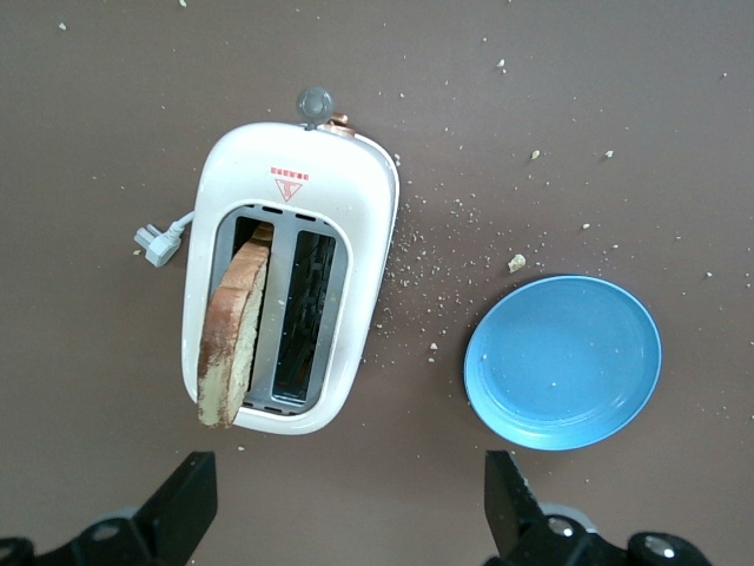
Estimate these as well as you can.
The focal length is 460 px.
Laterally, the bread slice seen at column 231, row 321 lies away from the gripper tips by 70 millimeters to the left.
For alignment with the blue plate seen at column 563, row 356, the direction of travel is right.
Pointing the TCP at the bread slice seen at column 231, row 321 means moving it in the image up.
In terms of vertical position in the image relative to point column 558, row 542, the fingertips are further up.
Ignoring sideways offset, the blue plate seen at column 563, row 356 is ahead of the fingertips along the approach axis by 313 millimeters.
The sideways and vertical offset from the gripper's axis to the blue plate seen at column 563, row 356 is 202 millimeters to the right and 37 millimeters down.
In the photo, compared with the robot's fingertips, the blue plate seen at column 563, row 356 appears higher.
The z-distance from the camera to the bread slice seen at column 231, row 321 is 244 millimeters.
